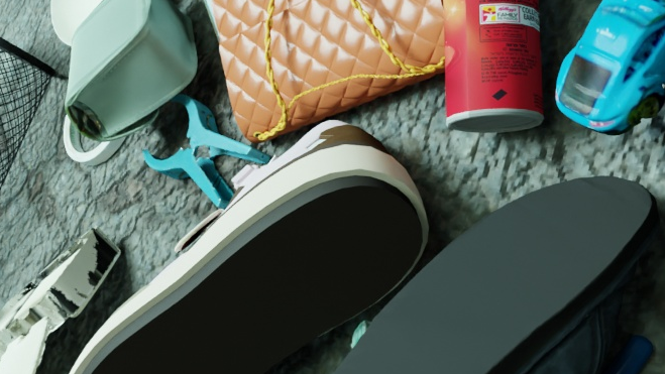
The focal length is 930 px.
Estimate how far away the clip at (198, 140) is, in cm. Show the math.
Edges: (171, 101), (271, 158)
Physical size ≈ 8.6 cm
Size in pixels = √((271 - 171)² + (158 - 101)²) = 115 px
Distance = focal length × physical size / size in pixels = 930 × 8.6 / 115 = 69.5 cm
